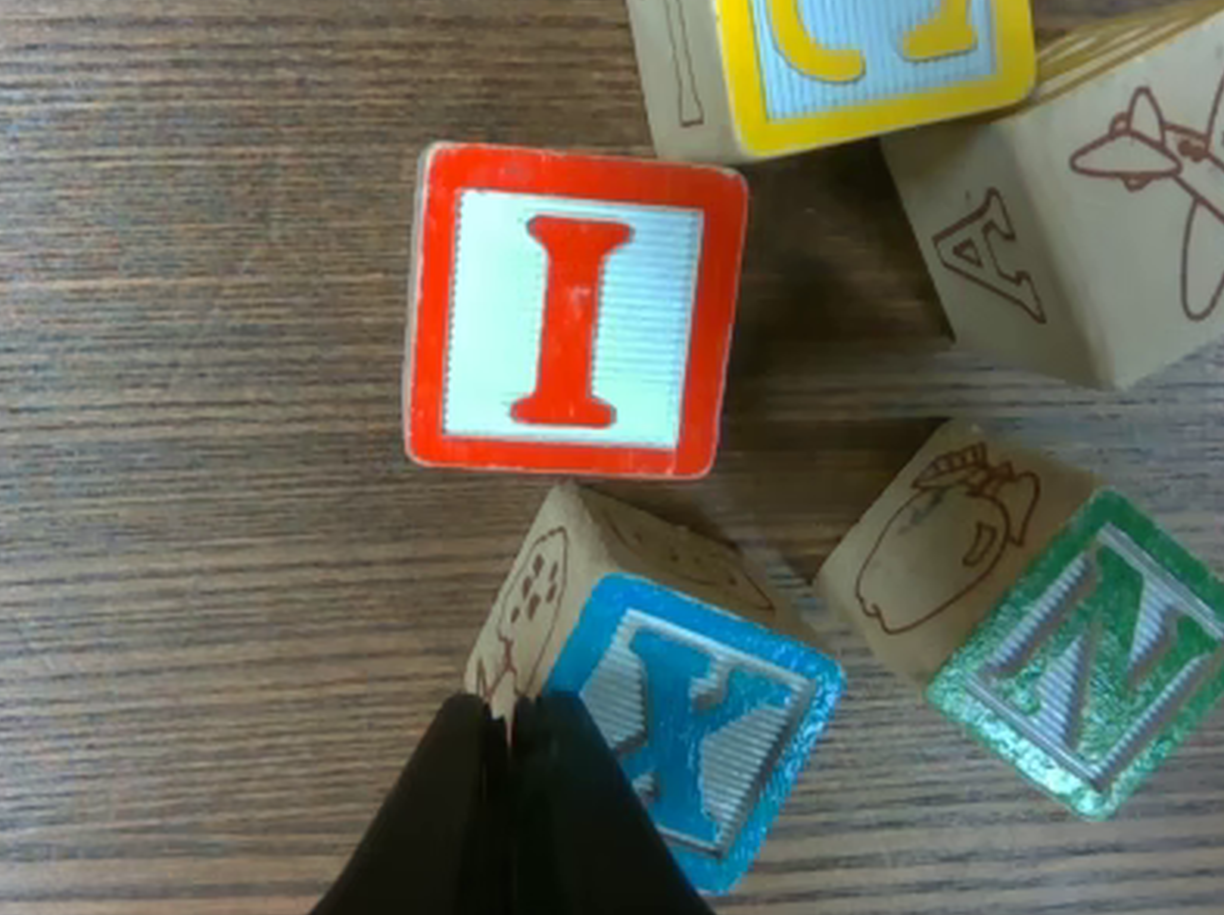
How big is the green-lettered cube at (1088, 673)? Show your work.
True size ≈ 2.9 cm
Opposite edges: (1013, 763), (1188, 555)
Apparent size = √((1188 - 1013)² + (763 - 555)²) = 272 px
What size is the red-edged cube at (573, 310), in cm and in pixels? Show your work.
True size ≈ 2.9 cm
Opposite edges: (561, 472), (585, 155)
Apparent size = √((585 - 561)² + (472 - 155)²) = 318 px
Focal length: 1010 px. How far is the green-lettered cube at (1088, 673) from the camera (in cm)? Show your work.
Depth = focal length · true size / apparent size = 1010 · 2.9 / 272 = 10.8 cm
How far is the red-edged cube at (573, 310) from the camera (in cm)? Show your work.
Depth = focal length · true size / apparent size = 1010 · 2.9 / 318 = 9.2 cm
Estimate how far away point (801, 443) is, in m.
0.131
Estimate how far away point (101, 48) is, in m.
0.112
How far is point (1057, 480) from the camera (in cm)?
10.8
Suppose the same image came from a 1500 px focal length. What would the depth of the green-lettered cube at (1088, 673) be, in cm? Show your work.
Depth = focal length · true size / apparent size = 1500 · 2.9 / 272 = 16.0 cm
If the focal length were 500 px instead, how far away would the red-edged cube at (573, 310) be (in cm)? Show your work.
Depth = focal length · true size / apparent size = 500 · 2.9 / 318 = 4.6 cm
